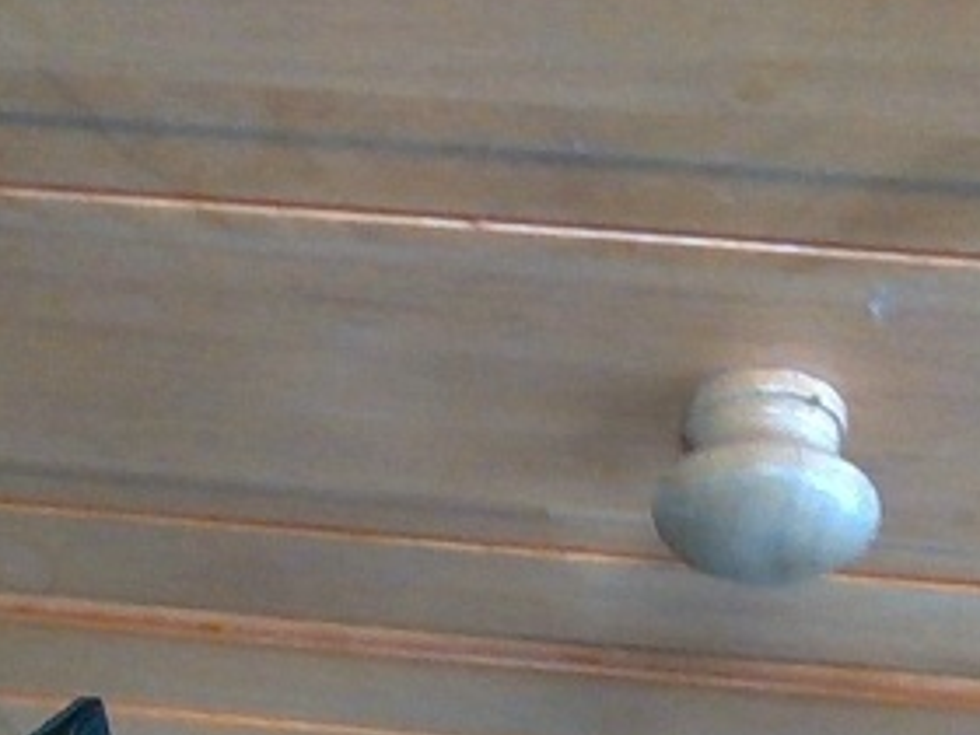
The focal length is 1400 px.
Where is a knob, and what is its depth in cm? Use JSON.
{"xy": [768, 509], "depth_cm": 15.4}
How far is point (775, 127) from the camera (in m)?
0.127
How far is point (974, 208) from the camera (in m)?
0.134
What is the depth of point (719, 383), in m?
0.160
